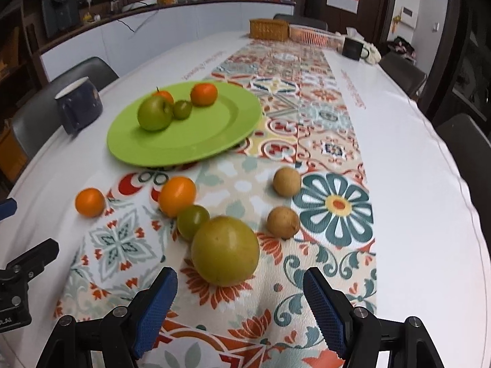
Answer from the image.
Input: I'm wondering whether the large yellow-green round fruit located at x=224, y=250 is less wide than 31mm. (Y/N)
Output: N
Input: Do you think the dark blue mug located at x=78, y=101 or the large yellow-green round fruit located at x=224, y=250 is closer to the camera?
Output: The large yellow-green round fruit
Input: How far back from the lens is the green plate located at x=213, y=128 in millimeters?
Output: 251mm
